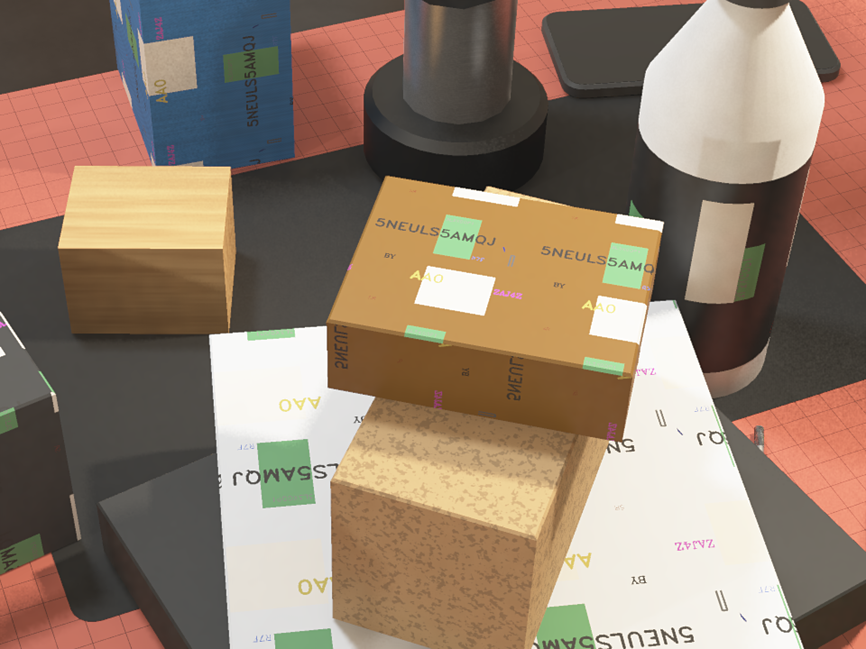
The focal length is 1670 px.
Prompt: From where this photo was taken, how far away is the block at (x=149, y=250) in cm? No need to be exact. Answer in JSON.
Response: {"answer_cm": 66}

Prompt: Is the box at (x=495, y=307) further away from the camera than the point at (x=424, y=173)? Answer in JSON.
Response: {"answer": false}

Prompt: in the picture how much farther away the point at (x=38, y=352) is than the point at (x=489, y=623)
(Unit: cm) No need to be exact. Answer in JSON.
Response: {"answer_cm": 19}

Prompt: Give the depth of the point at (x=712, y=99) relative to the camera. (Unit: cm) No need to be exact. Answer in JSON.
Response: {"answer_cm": 58}

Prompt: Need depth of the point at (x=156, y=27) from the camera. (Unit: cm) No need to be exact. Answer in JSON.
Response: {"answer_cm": 71}

